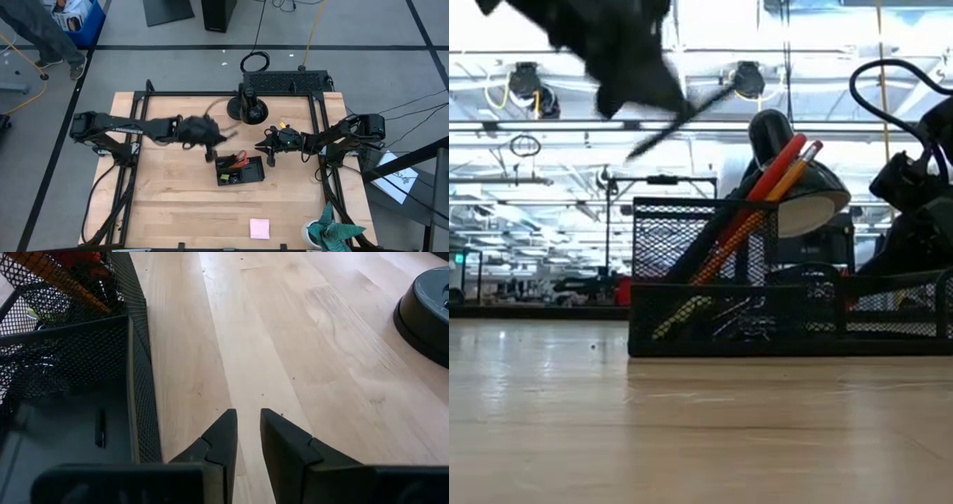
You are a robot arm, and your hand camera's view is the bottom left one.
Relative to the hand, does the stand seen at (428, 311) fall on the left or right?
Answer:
Right
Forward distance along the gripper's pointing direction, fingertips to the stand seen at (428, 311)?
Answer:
8.8 centimetres
